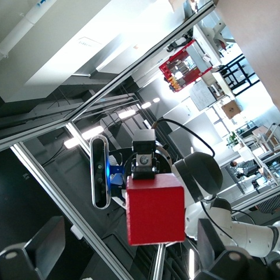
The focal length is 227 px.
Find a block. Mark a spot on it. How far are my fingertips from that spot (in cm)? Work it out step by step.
Where the fingertips would meet: at (133, 223), depth ≈ 16.4 cm
Block: at (156, 210), depth ≈ 17.3 cm
Forward = object depth - fingertip depth = 17.3 - 16.4 = 0.9 cm
Right of the fingertips ≈ 1.7 cm
Down from the fingertips ≈ -0.6 cm
Straight-line distance = √(forward² + right² + down²) = √(0.9² + 1.7² + (-0.6)²) = 2.0 cm
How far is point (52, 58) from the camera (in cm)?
272.5
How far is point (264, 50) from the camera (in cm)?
97.4
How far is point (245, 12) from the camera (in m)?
0.913
